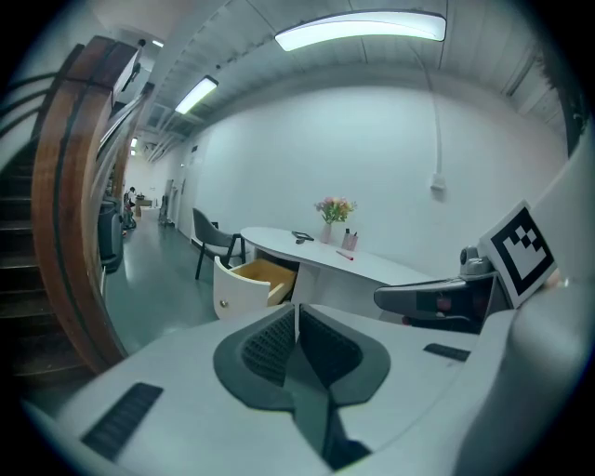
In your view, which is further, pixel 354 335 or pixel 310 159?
pixel 310 159

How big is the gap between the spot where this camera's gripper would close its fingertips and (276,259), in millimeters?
699

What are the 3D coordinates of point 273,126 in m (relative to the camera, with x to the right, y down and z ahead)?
(-0.252, -1.217, 1.351)

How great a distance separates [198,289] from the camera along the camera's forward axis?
1238 millimetres

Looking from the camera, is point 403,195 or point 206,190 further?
point 206,190

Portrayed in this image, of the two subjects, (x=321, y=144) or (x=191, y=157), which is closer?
(x=321, y=144)

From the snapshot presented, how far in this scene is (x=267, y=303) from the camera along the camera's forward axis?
451mm

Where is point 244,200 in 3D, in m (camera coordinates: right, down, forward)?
(-0.610, -0.401, 1.566)

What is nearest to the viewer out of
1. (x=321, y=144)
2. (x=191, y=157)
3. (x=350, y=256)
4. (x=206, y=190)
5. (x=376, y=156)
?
(x=350, y=256)

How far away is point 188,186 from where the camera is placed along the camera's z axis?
99.33 inches

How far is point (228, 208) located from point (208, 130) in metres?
2.015

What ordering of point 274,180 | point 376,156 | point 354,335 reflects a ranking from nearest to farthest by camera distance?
1. point 354,335
2. point 376,156
3. point 274,180

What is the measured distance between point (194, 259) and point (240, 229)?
98.3cm

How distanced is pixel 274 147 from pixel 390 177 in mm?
1143

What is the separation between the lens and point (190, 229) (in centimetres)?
243.7

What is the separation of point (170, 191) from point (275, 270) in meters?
4.052

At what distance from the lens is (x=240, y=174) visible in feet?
5.278

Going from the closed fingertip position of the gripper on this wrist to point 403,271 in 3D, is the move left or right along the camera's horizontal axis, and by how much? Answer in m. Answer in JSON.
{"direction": "right", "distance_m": 0.587}

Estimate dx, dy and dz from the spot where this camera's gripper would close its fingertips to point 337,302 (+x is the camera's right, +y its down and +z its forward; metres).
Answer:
(0.323, 0.488, 0.915)

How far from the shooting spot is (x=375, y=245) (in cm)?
91.3

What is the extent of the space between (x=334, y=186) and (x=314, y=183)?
0.171 meters

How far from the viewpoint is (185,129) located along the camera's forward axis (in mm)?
2531

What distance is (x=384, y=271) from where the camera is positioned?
600mm

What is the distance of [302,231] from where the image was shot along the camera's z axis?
119.4 cm

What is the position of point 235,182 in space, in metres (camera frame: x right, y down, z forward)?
(-0.770, -0.662, 1.652)

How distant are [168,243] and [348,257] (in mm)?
2965

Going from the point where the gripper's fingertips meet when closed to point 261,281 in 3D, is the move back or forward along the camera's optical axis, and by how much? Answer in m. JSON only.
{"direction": "forward", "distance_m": 0.646}
